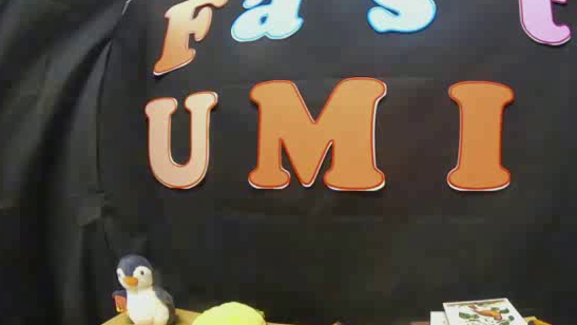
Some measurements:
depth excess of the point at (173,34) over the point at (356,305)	0.256 metres
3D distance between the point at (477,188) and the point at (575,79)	0.459 metres
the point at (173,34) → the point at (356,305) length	1.155 metres
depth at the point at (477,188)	0.760 metres
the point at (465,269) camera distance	0.762 metres
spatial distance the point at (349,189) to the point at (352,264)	0.227 metres
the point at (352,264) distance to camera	0.866 metres
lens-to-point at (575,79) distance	0.670 metres
